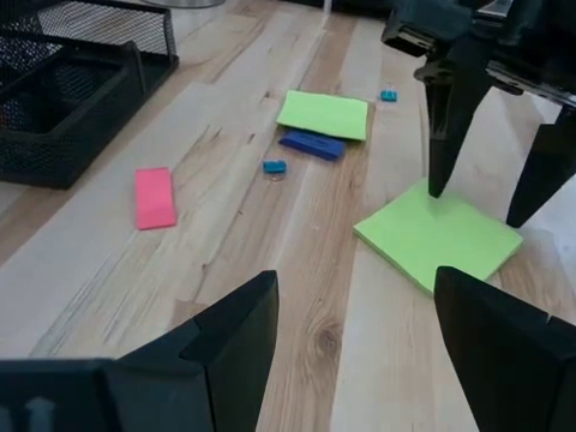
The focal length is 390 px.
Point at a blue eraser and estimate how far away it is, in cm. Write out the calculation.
Pixel: (311, 143)
Opposite edges: (286, 134), (343, 153)
Span in pixels = sqrt((343 - 286)**2 + (153 - 134)**2) = 60 px
Physical span ~ 4.8 cm
Distance = focal length * physical span / span in pixels = 390 * 4.8 / 60 = 31.2 cm
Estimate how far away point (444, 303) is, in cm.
9.8
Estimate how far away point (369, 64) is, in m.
0.455
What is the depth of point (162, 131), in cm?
29.9
